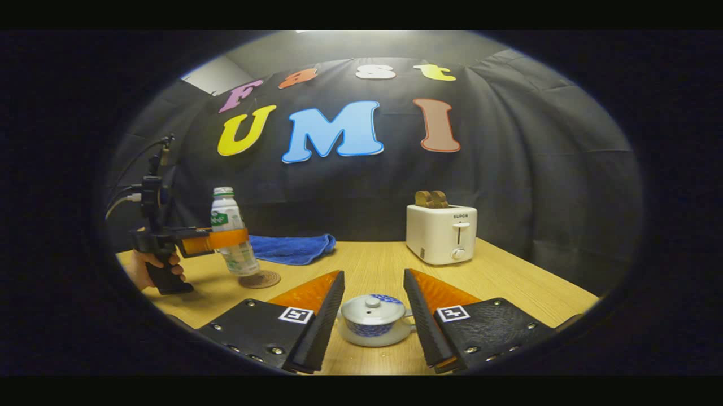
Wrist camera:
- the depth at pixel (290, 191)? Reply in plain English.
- Close to 548 millimeters.
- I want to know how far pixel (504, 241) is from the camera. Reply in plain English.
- 442 millimeters.
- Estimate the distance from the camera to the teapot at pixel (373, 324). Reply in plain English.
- That's 123 millimeters.
